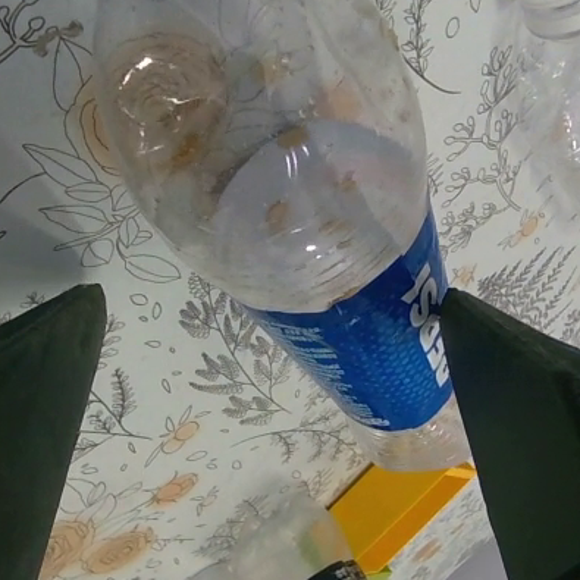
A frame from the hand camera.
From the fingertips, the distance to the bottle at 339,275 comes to 36 millimeters.
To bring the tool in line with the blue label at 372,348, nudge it right.
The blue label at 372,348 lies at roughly 139 millimeters from the camera.
